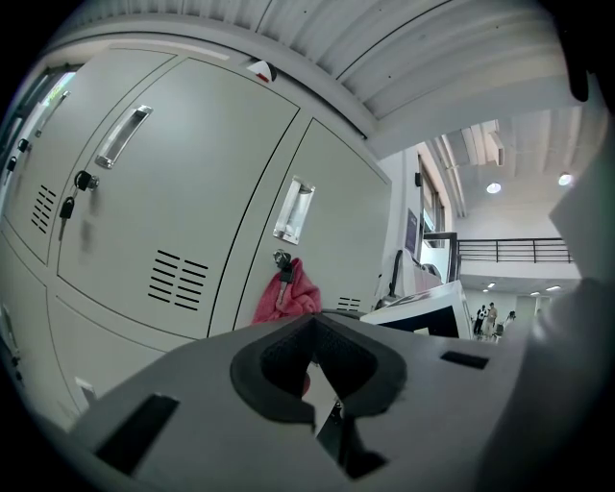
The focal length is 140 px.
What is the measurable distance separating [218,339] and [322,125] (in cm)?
35.8

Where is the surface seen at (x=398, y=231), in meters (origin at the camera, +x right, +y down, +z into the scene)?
(0.861, -0.128, 1.278)

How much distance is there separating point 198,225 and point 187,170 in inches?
2.88

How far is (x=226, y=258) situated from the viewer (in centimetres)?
16.8

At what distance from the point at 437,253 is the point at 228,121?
3.176 metres

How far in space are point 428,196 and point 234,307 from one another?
4.488 metres

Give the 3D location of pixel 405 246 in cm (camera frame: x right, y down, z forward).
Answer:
(99.5, 2.3, 133.9)

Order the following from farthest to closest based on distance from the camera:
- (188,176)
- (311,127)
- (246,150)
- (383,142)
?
(383,142), (311,127), (246,150), (188,176)

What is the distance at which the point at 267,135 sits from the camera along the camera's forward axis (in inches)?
7.57

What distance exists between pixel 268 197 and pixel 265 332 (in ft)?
0.568

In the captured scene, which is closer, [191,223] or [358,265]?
[191,223]

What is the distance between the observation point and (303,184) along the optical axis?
0.745ft

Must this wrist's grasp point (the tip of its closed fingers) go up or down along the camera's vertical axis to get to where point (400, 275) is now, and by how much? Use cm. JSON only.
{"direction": "down", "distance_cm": 13.3}

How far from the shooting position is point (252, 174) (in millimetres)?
184

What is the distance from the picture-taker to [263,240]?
0.637ft

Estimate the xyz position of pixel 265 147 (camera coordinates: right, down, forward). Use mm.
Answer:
(-67, -147, 192)

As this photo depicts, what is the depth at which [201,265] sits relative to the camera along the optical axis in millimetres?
152

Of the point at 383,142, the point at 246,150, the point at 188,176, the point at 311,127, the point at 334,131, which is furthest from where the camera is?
the point at 383,142

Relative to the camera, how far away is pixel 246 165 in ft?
0.586

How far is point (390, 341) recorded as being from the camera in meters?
0.062

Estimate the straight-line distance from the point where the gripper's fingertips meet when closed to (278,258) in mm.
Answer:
106

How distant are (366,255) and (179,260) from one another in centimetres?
33.1

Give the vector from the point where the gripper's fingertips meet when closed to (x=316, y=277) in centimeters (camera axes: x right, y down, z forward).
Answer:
(0.4, 0.2, 13.0)

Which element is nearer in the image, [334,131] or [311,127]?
[311,127]

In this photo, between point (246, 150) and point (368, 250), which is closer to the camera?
point (246, 150)

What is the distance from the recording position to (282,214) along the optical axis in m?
0.208

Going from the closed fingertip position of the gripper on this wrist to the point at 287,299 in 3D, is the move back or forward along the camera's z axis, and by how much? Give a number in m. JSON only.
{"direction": "forward", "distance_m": 0.068}
